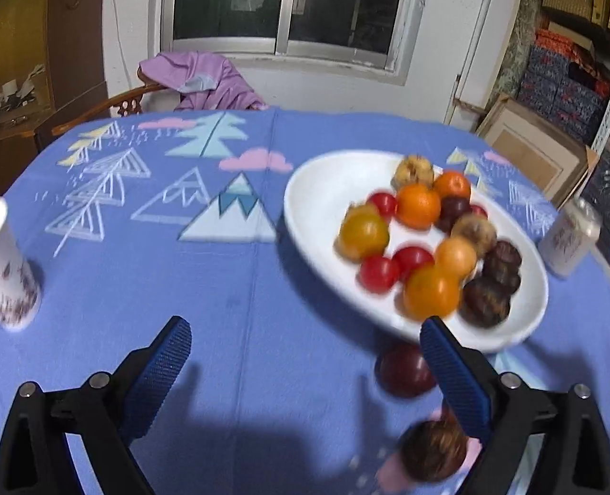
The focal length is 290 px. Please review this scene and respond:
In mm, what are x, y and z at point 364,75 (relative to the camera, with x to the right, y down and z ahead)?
(270, -777, 1144)

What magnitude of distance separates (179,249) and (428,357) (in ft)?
0.659

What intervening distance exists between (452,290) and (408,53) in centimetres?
137.4

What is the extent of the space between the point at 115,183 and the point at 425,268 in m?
0.323

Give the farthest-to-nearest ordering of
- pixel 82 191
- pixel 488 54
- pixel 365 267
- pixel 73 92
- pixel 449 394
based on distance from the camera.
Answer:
pixel 488 54, pixel 73 92, pixel 82 191, pixel 365 267, pixel 449 394

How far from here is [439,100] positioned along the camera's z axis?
1237 mm

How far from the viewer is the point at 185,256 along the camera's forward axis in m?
0.223

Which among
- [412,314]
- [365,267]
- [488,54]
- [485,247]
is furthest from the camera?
[488,54]

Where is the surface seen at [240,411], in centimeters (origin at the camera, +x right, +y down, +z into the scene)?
(-3.7, 9.4, 14.6)

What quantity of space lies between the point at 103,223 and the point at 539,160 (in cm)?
142.5

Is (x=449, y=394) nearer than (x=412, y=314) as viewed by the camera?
Yes

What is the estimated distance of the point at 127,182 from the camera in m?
0.282

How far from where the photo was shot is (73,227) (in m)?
0.224

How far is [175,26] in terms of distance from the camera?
0.960m

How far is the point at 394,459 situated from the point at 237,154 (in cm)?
34.3

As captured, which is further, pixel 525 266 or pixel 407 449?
pixel 525 266

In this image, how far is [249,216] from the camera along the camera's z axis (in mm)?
266

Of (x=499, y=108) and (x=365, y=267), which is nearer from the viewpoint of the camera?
(x=365, y=267)

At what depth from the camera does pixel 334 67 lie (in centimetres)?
112.1

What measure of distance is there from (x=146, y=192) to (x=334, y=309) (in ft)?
0.742

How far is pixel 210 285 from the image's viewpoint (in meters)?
0.206

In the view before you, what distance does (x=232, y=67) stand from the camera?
0.831 metres

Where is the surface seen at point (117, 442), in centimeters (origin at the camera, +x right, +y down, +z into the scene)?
(-4.2, 4.4, 4.5)
